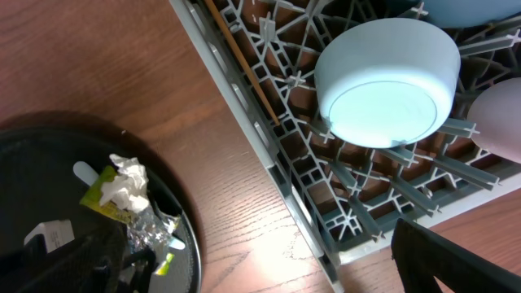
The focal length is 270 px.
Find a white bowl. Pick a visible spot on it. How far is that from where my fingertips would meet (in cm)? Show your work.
Where the fingertips would meet: pixel (257, 242), depth ≈ 9.5 cm
White bowl: pixel (387, 66), depth ≈ 18.3 cm
Forward = object depth - fingertip depth = 18.3 - 9.5 = 8.8 cm
Right of the fingertips ≈ 9.1 cm
Down from the fingertips ≈ -9.0 cm
Straight-line distance = sqrt(forward^2 + right^2 + down^2) = sqrt(8.8^2 + 9.1^2 + (-9.0)^2) = 15.5 cm
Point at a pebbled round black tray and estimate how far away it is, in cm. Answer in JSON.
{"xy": [42, 190], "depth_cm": 34.7}
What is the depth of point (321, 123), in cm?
27.0
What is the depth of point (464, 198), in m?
0.291
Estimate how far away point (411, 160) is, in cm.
22.3
